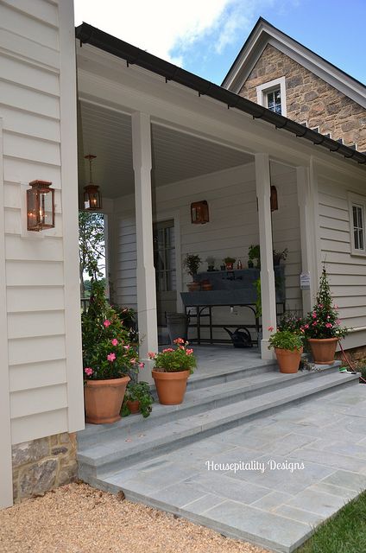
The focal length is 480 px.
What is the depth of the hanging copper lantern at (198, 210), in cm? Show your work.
Edges: (200, 200), (200, 224)
Real size ≈ 36.1 cm
Size in pixels = 224 − 200 = 24 px
Distance from the camera = focal length × real size / size in pixels = 480 × 36.1 / 24 = 722.0 cm
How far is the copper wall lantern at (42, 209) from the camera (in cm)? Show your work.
Edges: (40, 180), (41, 231)
Real size ≈ 29.6 cm
Size in pixels = √((41 − 40)² + (231 − 180)²) = 51 px
Distance from the camera = focal length × real size / size in pixels = 480 × 29.6 / 51 = 278.6 cm
